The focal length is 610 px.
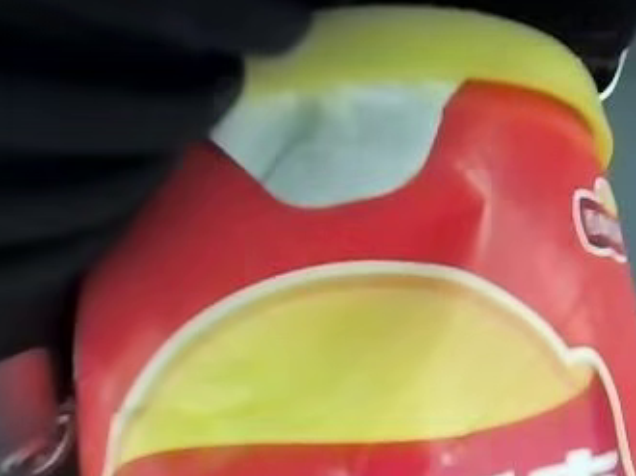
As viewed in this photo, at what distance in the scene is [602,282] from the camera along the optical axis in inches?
2.87

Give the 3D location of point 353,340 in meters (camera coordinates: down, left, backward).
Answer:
(0.011, -0.004, -0.065)

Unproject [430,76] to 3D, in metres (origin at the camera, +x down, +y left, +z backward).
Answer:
(-0.018, -0.013, -0.070)

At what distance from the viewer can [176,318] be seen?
6.9cm

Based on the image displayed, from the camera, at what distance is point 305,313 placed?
6.6 cm

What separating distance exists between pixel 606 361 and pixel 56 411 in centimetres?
7.8

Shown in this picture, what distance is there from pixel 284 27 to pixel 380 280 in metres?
0.03

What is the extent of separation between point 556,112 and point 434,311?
31 mm

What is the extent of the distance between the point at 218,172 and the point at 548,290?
40mm

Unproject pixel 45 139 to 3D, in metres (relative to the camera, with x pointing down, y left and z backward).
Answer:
(-0.009, 0.025, -0.061)

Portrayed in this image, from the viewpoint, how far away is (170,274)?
2.78 inches

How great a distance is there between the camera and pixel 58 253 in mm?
72

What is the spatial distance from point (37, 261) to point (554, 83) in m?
0.06

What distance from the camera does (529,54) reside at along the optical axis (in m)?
0.07

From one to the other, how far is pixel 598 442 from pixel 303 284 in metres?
0.04

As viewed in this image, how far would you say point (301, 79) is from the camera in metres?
0.07

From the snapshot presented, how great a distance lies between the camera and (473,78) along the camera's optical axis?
7.0 centimetres

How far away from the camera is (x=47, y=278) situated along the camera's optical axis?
74mm
